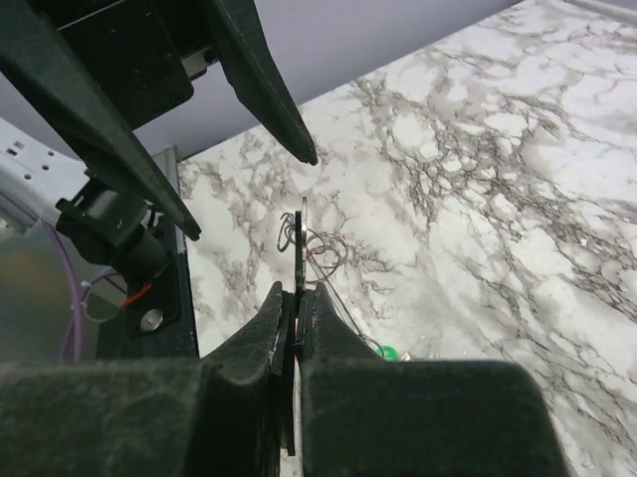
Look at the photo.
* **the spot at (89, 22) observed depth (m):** 0.14
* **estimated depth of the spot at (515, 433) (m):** 0.03
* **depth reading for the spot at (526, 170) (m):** 0.44
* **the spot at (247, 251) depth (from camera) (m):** 0.49
